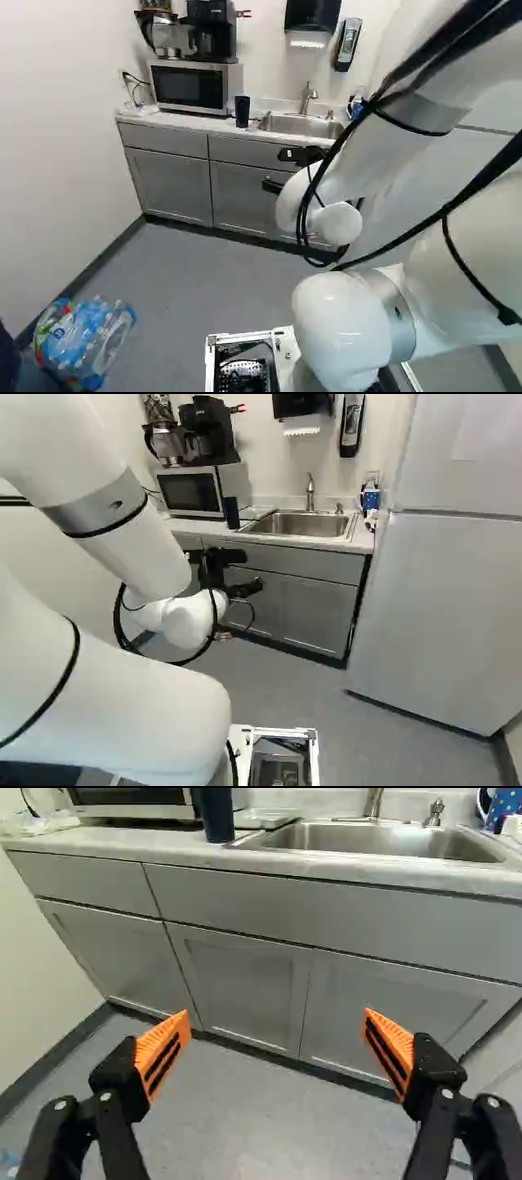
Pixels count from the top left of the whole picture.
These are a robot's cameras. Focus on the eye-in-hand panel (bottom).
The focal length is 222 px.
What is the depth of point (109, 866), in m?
0.591
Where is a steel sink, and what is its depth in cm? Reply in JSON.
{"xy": [488, 848], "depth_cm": 49.4}
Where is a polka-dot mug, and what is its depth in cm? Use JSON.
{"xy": [509, 799], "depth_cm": 57.6}
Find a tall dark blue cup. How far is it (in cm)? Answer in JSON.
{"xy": [214, 795], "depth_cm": 47.8}
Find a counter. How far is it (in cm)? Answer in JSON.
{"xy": [109, 844], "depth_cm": 56.6}
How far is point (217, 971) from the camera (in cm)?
72.2
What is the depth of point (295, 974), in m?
0.619
